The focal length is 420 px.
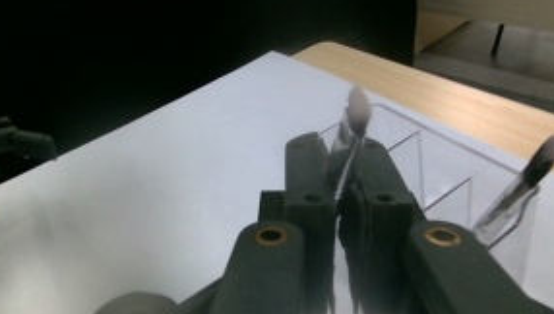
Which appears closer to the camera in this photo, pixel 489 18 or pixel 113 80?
pixel 113 80

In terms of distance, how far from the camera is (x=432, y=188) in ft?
0.935

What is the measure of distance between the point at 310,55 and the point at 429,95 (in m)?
0.237

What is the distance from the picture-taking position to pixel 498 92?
1538 mm

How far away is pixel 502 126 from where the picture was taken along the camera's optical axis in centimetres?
42.6

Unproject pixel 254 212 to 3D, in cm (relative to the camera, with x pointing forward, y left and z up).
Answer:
(38.9, 2.0, -5.0)

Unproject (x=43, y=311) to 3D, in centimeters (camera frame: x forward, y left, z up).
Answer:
(35.9, 19.3, -12.7)

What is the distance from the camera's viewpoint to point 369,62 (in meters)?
0.605

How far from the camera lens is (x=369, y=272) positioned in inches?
3.17

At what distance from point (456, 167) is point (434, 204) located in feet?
0.097

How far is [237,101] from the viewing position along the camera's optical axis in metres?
0.562

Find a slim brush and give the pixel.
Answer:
[353, 117]

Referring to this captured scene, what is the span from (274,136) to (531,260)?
280 mm

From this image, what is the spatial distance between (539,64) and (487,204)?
167.8cm

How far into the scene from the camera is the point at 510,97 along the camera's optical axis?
4.907 feet

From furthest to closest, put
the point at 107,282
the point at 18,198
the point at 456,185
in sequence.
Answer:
the point at 18,198 > the point at 107,282 > the point at 456,185

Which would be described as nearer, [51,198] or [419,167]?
[419,167]

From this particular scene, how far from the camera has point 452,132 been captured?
40.5 cm
